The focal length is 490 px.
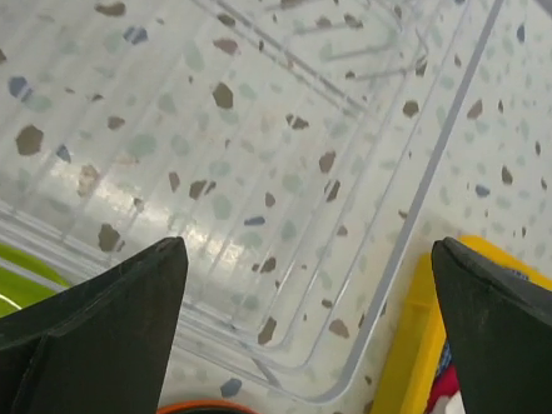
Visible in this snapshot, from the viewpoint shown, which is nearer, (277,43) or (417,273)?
(277,43)

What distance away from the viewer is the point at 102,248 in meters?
0.325

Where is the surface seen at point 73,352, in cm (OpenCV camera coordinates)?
(-3.3, 2.3, 8.3)

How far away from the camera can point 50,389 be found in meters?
0.076

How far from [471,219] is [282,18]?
25.1 centimetres

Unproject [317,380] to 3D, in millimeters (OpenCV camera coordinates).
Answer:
(32, 133, 381)

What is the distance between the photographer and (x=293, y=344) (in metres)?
0.375

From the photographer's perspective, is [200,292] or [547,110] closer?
[200,292]

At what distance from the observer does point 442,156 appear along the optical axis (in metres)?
0.444

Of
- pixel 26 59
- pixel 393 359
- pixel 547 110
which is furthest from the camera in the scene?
pixel 547 110

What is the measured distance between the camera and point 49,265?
30.6 cm

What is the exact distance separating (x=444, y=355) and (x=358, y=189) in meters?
0.146

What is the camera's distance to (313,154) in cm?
39.0

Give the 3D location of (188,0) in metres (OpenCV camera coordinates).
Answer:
(-0.063, -0.150, 0.356)

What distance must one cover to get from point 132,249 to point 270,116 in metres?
0.140

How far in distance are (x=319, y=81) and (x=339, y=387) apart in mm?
242

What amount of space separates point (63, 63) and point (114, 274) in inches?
10.07

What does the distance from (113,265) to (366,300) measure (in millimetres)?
198

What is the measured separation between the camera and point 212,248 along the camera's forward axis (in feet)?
1.159

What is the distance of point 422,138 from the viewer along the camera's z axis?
436 millimetres

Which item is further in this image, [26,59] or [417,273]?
[417,273]

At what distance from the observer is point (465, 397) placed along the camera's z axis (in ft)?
0.380

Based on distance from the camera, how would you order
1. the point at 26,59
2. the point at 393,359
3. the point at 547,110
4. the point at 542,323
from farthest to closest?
the point at 547,110 → the point at 393,359 → the point at 26,59 → the point at 542,323
